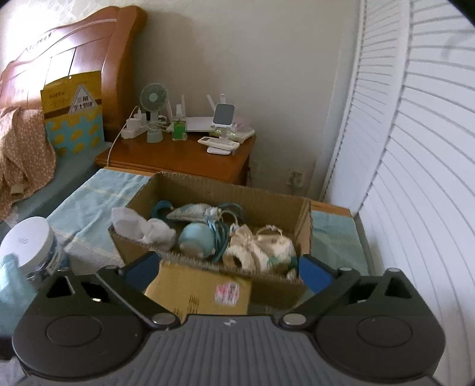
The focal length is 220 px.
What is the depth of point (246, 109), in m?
0.84
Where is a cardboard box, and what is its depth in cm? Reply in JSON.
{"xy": [287, 212], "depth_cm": 31.0}
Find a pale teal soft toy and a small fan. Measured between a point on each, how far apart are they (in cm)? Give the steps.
Pale teal soft toy: pixel (196, 237), depth ≈ 26.2 cm
Small fan: pixel (154, 94), depth ≈ 66.3 cm
Difference in the image plane ≈ 47.1 cm
Depth difference = 66.3 − 26.2 = 40.1 cm
Distance = √(difference in the image plane² + depth difference²) = √(47.1² + 40.1²) = 61.9 cm
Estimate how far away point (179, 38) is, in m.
0.70
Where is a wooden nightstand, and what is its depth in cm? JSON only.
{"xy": [187, 157], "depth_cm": 65.6}
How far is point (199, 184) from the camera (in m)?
0.32
